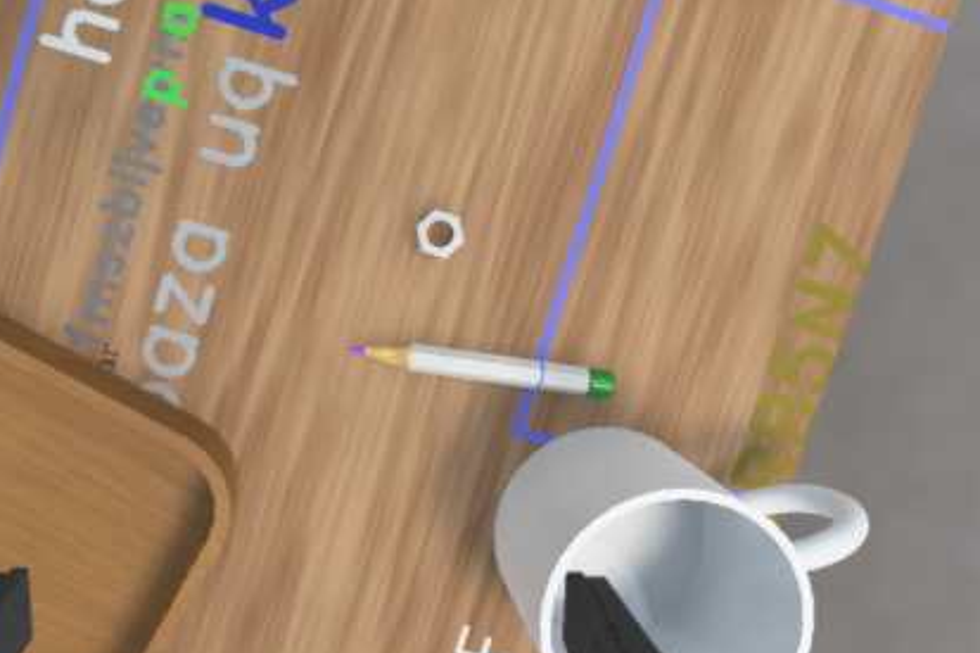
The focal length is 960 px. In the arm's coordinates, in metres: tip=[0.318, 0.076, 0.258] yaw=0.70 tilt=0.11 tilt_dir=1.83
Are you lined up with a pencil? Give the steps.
Pencil: pixel (497, 369)
Spot straight below the gripper: (318, 347)
Offset right in the picture ≈ 0.067 m
Offset up in the picture ≈ -0.007 m
Picture right, in the arm's axes = (cos(yaw), sin(yaw)) = (cos(0.70), sin(0.70)) = (0.765, 0.644)
Picture up, in the arm's axes = (-sin(yaw), cos(yaw)) = (-0.644, 0.765)
Move = offset right × picture right + offset up × picture up = 0.067 × (0.765, 0.644) + (-0.007) × (-0.644, 0.765) = (0.056, 0.038) m
Goal = tip + move = (0.318, 0.076) + (0.056, 0.038) = (0.374, 0.114) m
Distance to move = √(0.056² + 0.038²) = 0.068 m
Lined up (within 0.02 m)? 0.068 ≥ 0.02, so no
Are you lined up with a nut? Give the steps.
Nut: pixel (454, 233)
Spot straight below the gripper: (318, 347)
Offset right in the picture ≈ 0.050 m
Offset up in the picture ≈ 0.044 m
Picture right, in the arm's axes = (cos(yaw), sin(yaw)) = (cos(0.70), sin(0.70)) = (0.765, 0.644)
Picture up, in the arm's axes = (-sin(yaw), cos(yaw)) = (-0.644, 0.765)
Move = offset right × picture right + offset up × picture up = 0.050 × (0.765, 0.644) + 0.044 × (-0.644, 0.765) = (0.010, 0.066) m
Goal = tip + move = (0.318, 0.076) + (0.010, 0.066) = (0.328, 0.142) m
Distance to move = √(0.010² + 0.066²) = 0.067 m
Lined up (within 0.02 m)? 0.067 ≥ 0.02, so no
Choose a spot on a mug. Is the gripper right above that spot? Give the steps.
Mug: pixel (670, 563)
Spot straight below the gripper: (318, 347)
Offset right in the picture ≈ 0.139 m
Offset up in the picture ≈ -0.085 m
Picture right, in the arm's axes = (cos(yaw), sin(yaw)) = (cos(0.70), sin(0.70)) = (0.765, 0.644)
Picture up, in the arm's axes = (-sin(yaw), cos(yaw)) = (-0.644, 0.765)
Move = offset right × picture right + offset up × picture up = 0.139 × (0.765, 0.644) + (-0.085) × (-0.644, 0.765) = (0.161, 0.024) m
Goal = tip + move = (0.318, 0.076) + (0.161, 0.024) = (0.479, 0.100) m
Distance to move = √(0.161² + 0.024²) = 0.163 m
Lined up (within 0.02 m)? 0.163 ≥ 0.02, so no
